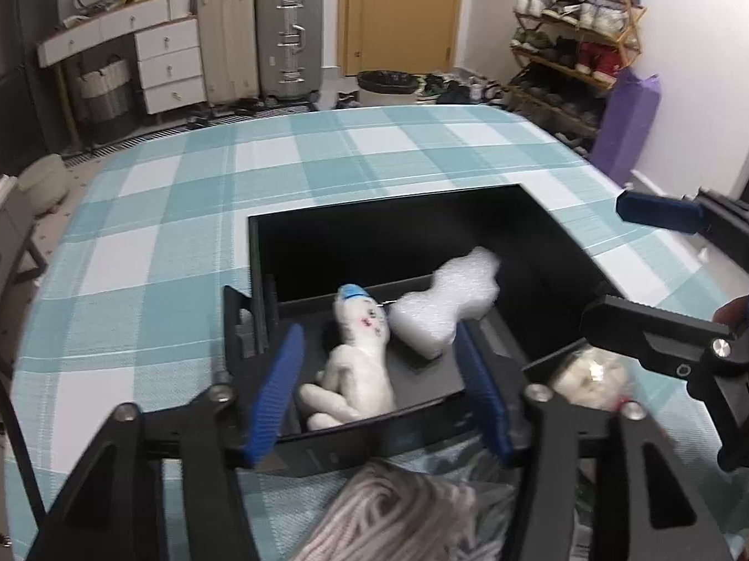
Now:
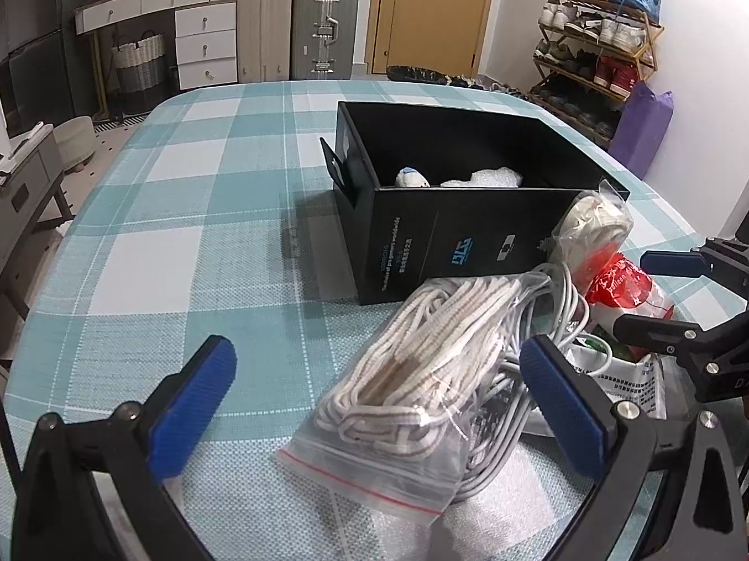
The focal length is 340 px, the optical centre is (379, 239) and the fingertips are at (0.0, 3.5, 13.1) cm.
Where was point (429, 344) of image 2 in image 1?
out of view
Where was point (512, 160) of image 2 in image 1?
[485, 227]
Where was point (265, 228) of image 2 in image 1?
[195, 372]
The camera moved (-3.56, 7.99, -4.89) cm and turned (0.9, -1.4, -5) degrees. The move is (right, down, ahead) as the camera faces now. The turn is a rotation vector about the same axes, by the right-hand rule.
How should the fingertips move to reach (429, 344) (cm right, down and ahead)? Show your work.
Same point in image 1: out of view, so can't triangulate
Depth by eye ≈ 12.4 cm
Right of the camera ≈ 1.9 cm
Down from the camera ≈ 4.0 cm
Offset = (right, down, depth) - fingertips = (1.9, 4.0, 12.4) - (0.0, 3.5, 13.1) = (1.9, 0.5, -0.7) cm
Between the fingers? yes
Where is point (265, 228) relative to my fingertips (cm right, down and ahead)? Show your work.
Same point in image 1: (195, 372)
Lens distortion: too large to triangulate
Depth by eye ≈ 22.2 cm
Right of the camera ≈ -7.7 cm
Down from the camera ≈ -0.7 cm
Offset = (right, down, depth) - fingertips = (-7.7, -0.7, 22.2) - (0.0, 3.5, 13.1) = (-7.7, -4.2, 9.1) cm
Between the fingers? no
